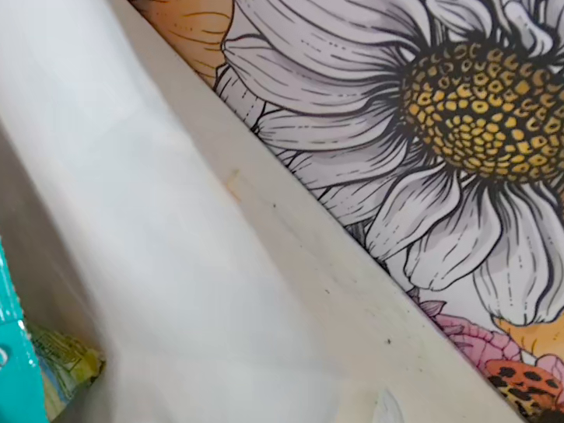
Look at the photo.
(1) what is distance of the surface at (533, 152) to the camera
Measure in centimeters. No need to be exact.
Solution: 36 cm.
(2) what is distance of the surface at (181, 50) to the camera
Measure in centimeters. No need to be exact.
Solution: 43 cm.
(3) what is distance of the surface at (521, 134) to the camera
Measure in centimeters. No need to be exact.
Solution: 36 cm.
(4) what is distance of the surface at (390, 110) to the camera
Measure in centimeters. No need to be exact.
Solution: 39 cm.
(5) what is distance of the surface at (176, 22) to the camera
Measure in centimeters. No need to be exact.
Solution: 41 cm.
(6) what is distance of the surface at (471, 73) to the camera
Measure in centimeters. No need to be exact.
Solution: 35 cm.
